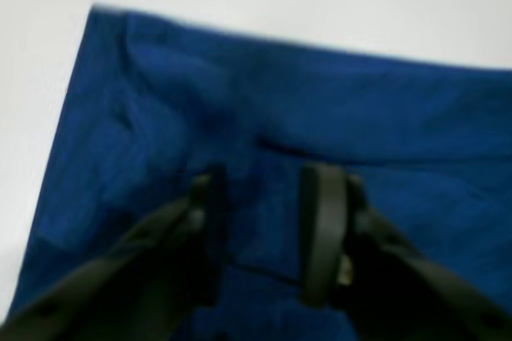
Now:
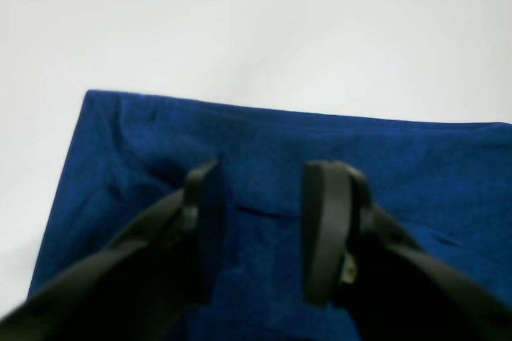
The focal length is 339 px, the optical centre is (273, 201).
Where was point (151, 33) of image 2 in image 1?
out of view
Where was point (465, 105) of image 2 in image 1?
[496, 51]
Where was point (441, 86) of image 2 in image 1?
[471, 29]
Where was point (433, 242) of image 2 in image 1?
[458, 197]
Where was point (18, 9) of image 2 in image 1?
out of view
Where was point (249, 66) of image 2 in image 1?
out of view
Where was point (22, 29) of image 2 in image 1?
out of view
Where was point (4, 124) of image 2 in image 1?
[2, 49]
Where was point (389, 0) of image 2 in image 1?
out of view
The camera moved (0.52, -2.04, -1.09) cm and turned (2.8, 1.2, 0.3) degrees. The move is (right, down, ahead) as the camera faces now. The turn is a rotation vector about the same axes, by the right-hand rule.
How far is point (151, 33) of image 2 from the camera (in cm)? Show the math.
Same point in image 1: out of view, so can't triangulate
Depth by eye ~ 16.4 cm
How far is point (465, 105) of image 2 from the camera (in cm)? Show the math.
Same point in image 1: (496, 51)
Lens distortion: small
Without the rotation = (496, 51) rotated by (-2.8, -1.2, -0.3) degrees = (481, 71)
Shift in y = 71 - 105 = -34 px
Pixels from centre = 71 - 201 = -130 px
Depth = (focal length * move down - pixels from centre * move ahead) / shift = (339 * (-2.04) - (-130) * (-1.09)) / (-34) = (-691.56 - 141.7) / (-34) = -833.26 / (-34) = 24.5 cm
